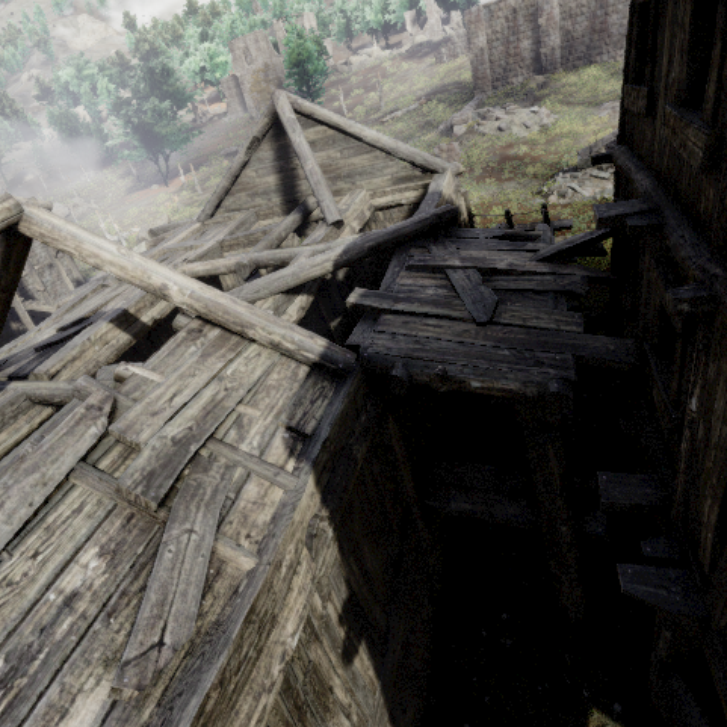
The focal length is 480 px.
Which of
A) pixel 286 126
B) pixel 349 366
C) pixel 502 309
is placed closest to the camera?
pixel 349 366

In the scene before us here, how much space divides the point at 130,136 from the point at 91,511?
200ft

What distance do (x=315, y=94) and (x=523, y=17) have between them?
2759 cm

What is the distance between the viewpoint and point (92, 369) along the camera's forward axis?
31.7 feet

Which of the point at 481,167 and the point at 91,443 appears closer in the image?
the point at 91,443

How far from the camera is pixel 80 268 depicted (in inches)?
1462

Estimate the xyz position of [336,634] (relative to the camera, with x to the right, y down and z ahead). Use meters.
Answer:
(-0.32, 2.81, 5.36)

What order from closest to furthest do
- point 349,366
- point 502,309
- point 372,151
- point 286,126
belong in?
1. point 349,366
2. point 502,309
3. point 286,126
4. point 372,151

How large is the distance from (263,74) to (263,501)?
84.5 meters

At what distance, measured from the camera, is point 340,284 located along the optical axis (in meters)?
16.3

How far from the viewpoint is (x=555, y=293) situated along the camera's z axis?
7589 mm

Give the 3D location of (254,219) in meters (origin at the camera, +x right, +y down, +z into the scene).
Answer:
(-3.68, -4.84, 15.54)

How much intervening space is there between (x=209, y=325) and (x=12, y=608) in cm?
376

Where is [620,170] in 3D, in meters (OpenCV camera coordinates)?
(3.57, -2.74, 6.93)

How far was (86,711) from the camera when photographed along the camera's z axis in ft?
11.1

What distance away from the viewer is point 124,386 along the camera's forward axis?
210 inches

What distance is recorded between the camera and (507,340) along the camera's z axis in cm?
669

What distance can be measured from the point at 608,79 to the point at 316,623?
38.7 m

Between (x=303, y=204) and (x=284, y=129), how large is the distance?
2254 mm

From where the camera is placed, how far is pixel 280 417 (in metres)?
5.54

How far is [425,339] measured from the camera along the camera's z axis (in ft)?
22.4

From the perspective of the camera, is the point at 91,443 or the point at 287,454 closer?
the point at 91,443

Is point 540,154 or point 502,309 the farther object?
point 540,154
